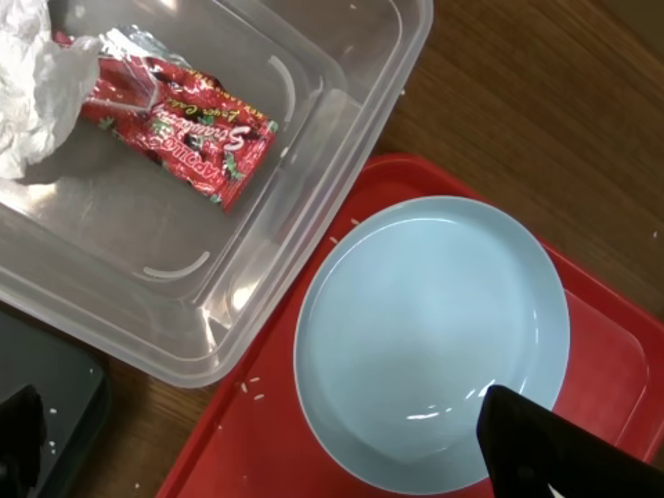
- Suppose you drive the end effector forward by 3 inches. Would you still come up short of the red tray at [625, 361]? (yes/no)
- Yes.
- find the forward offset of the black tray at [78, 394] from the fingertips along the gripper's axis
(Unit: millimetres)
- 123 millimetres.
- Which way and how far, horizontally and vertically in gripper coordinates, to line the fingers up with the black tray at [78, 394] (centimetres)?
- Left by 10.7 centimetres, down by 11.5 centimetres.
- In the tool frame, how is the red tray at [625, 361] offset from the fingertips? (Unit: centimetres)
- Right by 26.3 centimetres, down by 14.3 centimetres, forward by 18.5 centimetres.
